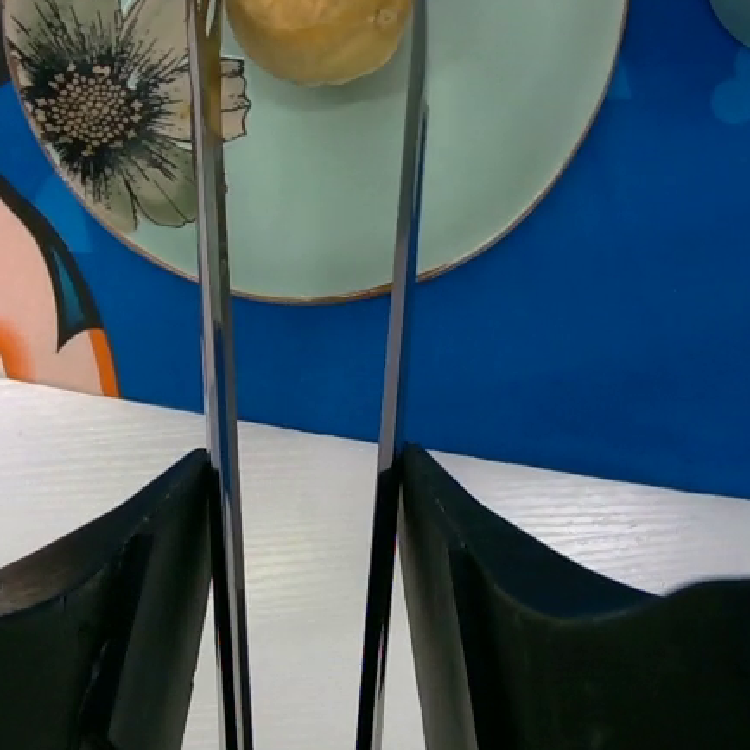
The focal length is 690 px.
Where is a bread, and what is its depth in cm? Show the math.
Pixel: (315, 14)
Edges: (228, 19), (406, 19)
Apparent span = 406 − 228 = 178 px
Physical span ≈ 5.0 cm
Depth = focal length × physical span ÷ apparent span = 690 × 5.0 ÷ 178 = 19.4 cm
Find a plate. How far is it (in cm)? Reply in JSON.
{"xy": [502, 127], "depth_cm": 21.8}
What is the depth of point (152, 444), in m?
0.25
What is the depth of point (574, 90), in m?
0.21
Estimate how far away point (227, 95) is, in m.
0.23
